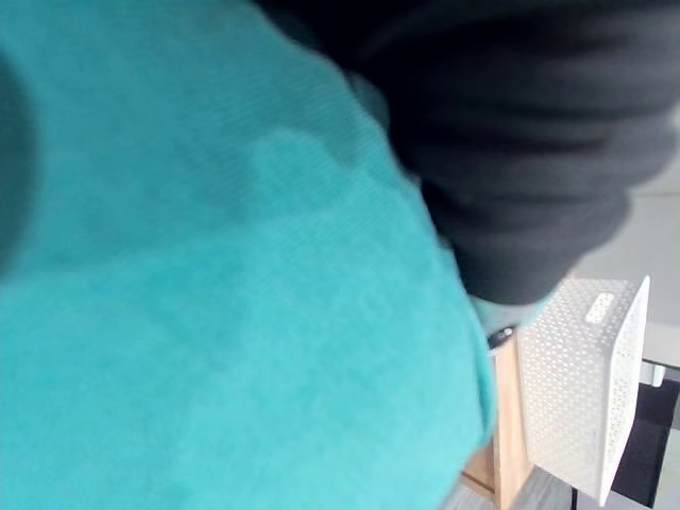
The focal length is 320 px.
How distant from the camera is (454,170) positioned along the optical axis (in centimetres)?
6.8

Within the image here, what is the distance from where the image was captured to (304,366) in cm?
6.2

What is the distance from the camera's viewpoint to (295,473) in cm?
6.3

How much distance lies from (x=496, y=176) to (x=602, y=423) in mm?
520

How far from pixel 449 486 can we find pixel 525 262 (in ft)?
0.223

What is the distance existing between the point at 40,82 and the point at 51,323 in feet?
0.091

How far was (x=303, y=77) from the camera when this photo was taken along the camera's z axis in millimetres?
53

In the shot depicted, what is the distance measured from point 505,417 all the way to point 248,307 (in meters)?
0.519

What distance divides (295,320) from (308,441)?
25 millimetres

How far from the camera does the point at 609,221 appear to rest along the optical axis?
69 millimetres

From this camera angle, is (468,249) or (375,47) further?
(468,249)

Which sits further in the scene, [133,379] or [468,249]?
[468,249]

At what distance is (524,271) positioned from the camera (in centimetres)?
7.9

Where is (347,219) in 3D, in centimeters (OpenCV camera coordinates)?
(0.0, -0.9, 6.1)

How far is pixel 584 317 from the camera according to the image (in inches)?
16.16

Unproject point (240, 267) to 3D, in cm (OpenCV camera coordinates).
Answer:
(-1.9, 0.0, 5.4)

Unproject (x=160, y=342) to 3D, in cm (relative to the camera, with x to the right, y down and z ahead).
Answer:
(-2.9, 1.2, 5.0)

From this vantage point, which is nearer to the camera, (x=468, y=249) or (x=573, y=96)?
(x=573, y=96)

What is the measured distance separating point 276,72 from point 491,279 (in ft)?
0.222

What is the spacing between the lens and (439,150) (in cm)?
6.7

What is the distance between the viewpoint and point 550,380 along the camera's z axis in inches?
17.20
